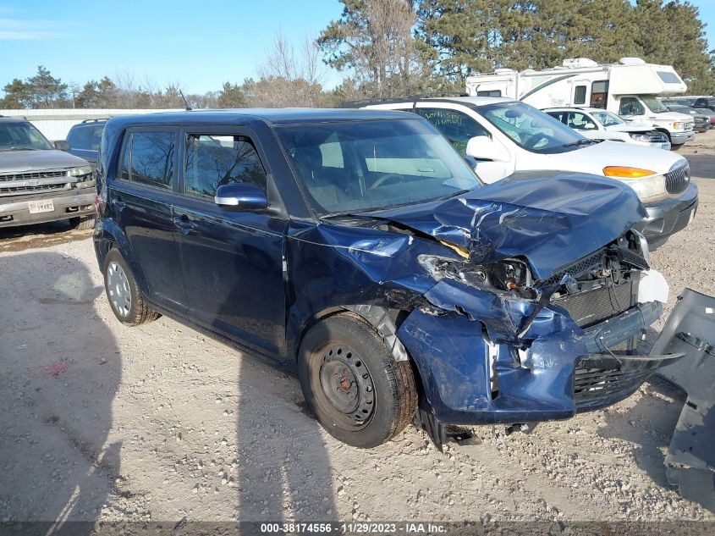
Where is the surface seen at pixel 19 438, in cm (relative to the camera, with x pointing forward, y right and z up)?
(357, -216, -109)

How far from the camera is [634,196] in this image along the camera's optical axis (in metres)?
3.39

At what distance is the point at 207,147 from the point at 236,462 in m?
2.14

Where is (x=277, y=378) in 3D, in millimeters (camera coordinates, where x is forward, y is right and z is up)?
(4180, -602, -824)

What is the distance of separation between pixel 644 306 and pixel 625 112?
19392mm

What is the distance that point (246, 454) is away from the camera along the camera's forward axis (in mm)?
3291

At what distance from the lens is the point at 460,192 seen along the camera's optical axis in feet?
12.8

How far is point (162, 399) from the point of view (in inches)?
157

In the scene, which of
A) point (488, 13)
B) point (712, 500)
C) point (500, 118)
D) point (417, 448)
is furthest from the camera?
point (488, 13)

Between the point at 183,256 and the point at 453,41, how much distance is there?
29.5 metres

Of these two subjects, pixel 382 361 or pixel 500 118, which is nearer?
pixel 382 361

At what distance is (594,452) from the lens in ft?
10.5

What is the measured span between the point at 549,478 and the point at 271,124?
2.68m

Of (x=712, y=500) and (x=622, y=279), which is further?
(x=622, y=279)

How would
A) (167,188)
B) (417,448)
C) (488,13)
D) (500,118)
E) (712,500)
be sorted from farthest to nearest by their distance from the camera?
(488,13) → (500,118) → (167,188) → (417,448) → (712,500)

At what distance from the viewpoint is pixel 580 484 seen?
2.93 meters

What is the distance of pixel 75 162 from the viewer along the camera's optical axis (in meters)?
9.48

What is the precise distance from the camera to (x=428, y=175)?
402 cm

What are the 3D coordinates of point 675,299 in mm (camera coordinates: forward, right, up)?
(5250, 2993, -294)

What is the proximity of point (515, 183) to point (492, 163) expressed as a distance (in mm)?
3393

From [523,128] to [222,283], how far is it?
16.0ft

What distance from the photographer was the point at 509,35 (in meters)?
32.6

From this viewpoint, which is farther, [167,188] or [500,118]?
[500,118]
